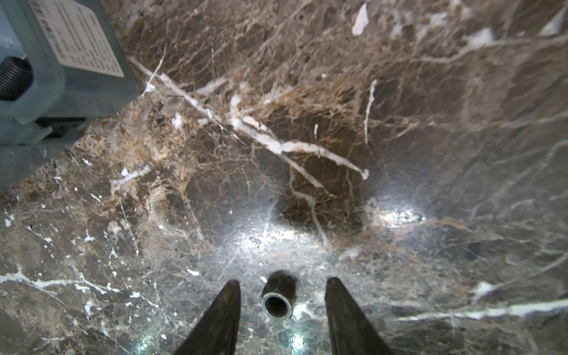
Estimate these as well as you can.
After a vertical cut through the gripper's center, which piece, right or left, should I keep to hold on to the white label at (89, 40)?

left

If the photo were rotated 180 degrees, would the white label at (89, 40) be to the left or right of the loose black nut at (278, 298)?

right

